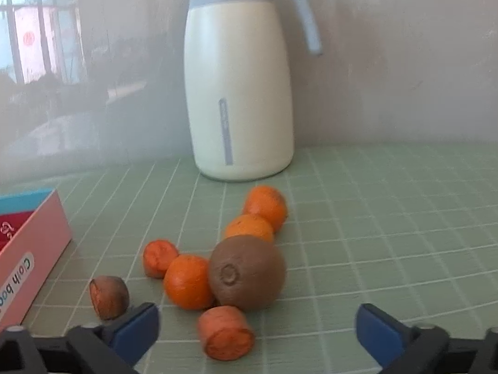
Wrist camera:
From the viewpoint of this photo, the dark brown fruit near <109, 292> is 8.5 in away.
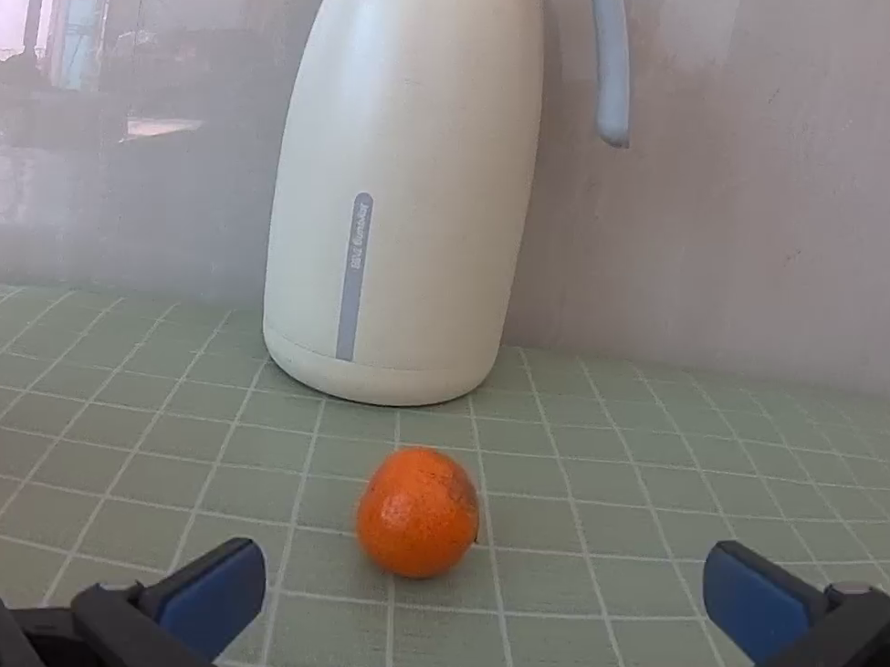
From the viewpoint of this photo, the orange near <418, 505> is 8.0 in away.
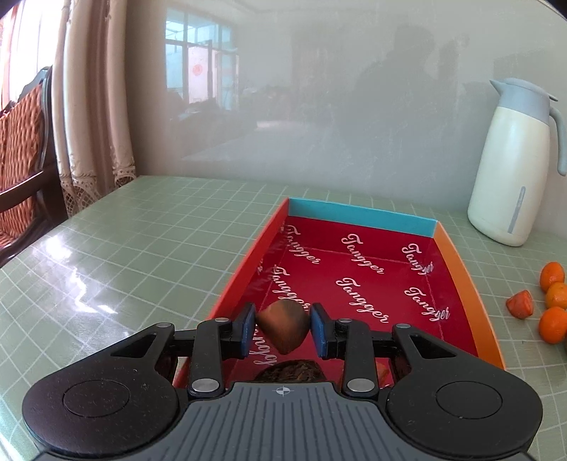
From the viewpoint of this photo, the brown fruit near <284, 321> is 4.9 in away.
